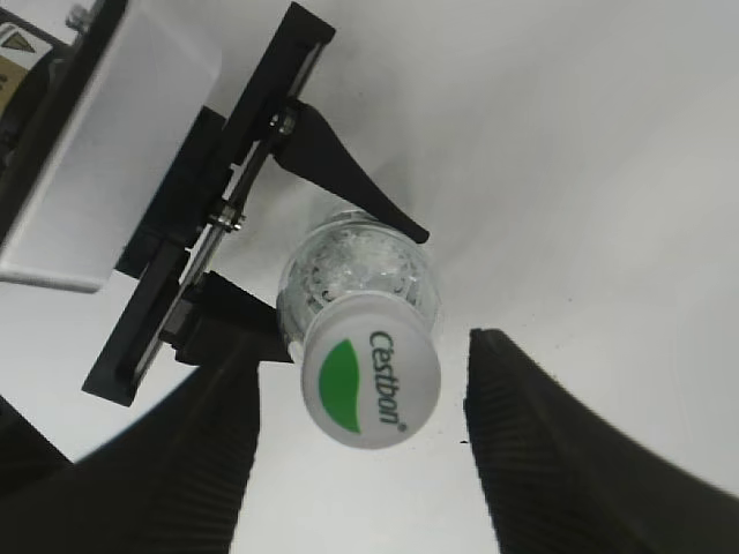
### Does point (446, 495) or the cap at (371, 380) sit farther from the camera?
point (446, 495)

